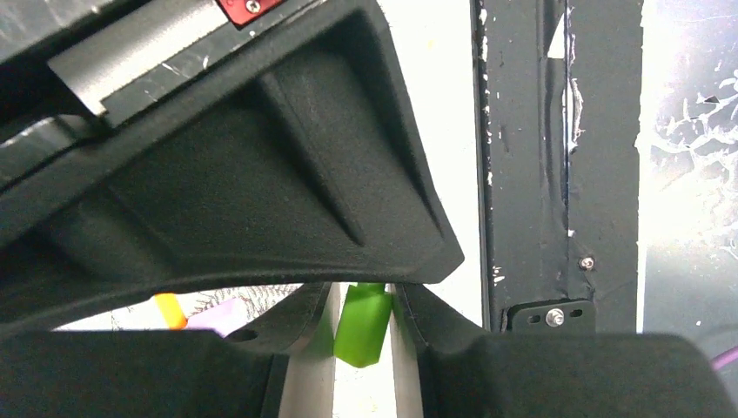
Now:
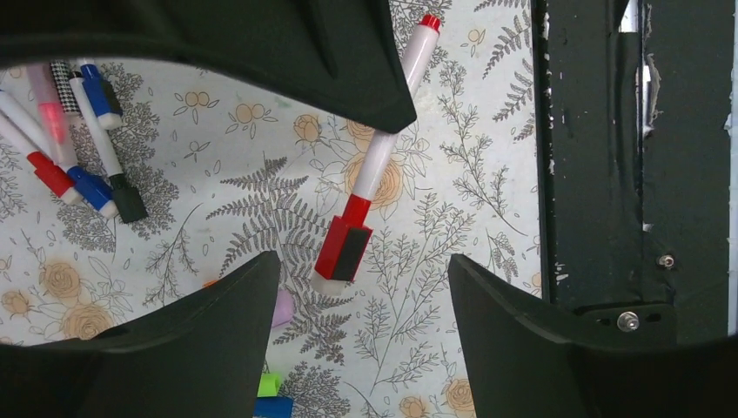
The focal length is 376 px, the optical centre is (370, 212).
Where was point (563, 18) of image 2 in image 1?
[500, 42]
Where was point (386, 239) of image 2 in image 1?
hidden
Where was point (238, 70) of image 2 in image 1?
moved
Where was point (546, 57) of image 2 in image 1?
[485, 77]
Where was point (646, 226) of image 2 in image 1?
[571, 232]
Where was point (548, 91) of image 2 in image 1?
[487, 108]
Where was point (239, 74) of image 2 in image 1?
moved
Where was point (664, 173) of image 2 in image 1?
[586, 185]
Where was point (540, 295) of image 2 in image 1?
[479, 296]
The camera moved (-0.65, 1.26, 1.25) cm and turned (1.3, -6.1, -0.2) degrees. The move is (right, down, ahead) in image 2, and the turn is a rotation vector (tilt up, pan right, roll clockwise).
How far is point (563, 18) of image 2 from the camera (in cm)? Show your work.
Same point in image 1: (500, 42)
Lens distortion: small
Without the rotation = (500, 42) rotated by (-1.3, 6.1, 0.2) degrees = (546, 46)
Parallax in y = 46 - 18 = 28 px
Pixels from centre = 46 - 212 = -166 px
Depth = (focal length · move down - pixels from centre · move ahead) / parallax = (376 · 1.26 - (-166) · 1.25) / 28 = (473.76 - (-207.5)) / 28 = 681.26 / 28 = 24.3 cm
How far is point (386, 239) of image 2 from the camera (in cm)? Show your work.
Same point in image 1: hidden, so can't triangulate
Depth by eye ≈ 26.4 cm
